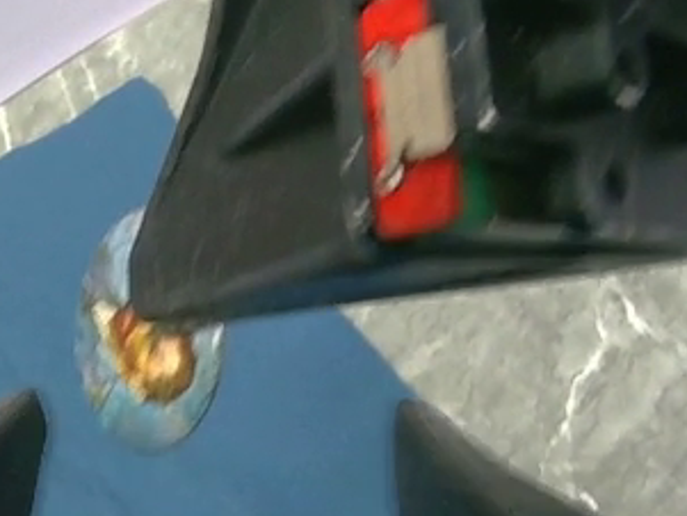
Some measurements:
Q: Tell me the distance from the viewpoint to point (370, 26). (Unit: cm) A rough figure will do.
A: 8 centimeters
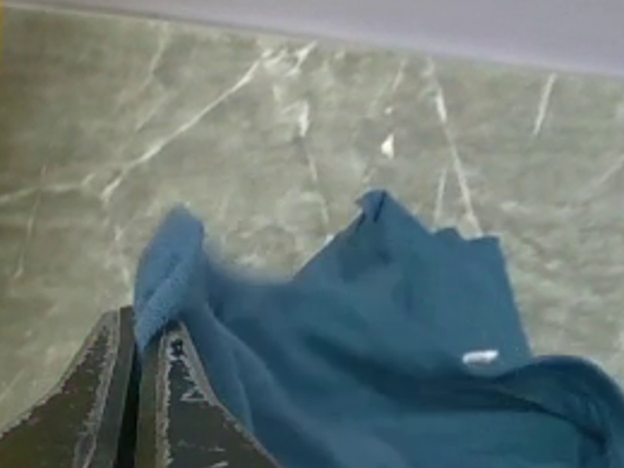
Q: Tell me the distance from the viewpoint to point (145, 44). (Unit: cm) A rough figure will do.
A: 66 centimeters
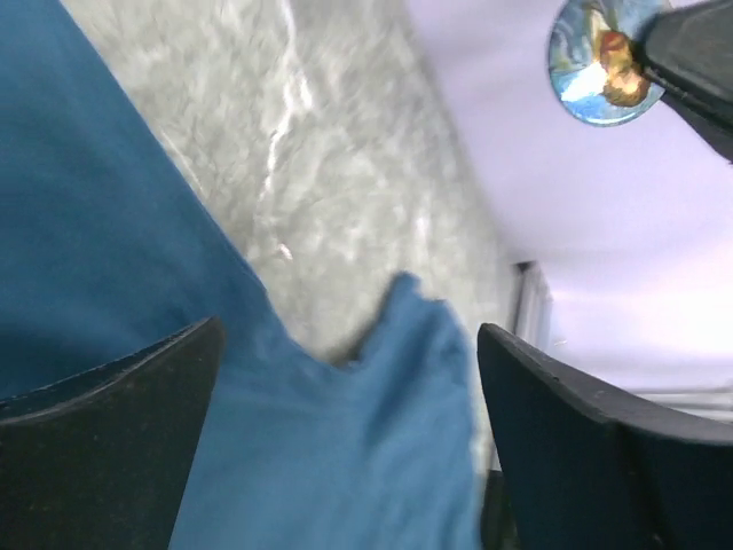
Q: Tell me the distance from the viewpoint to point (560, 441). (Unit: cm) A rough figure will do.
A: 9 centimeters
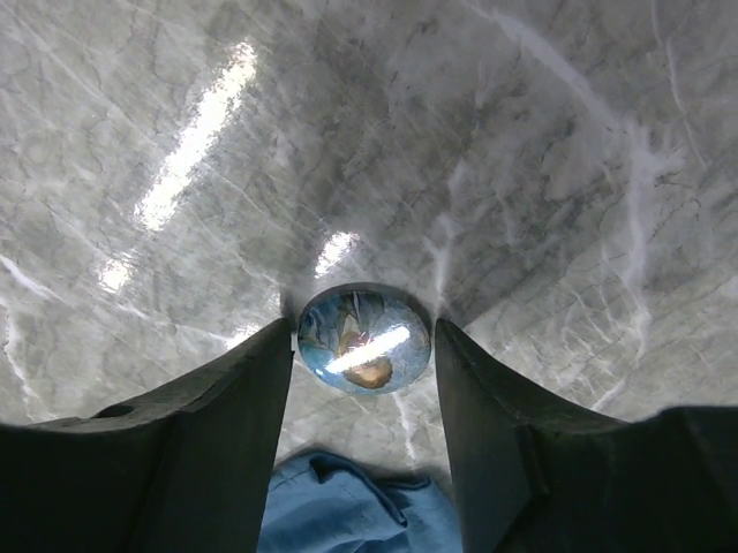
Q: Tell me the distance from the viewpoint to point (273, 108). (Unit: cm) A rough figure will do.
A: 11 centimeters
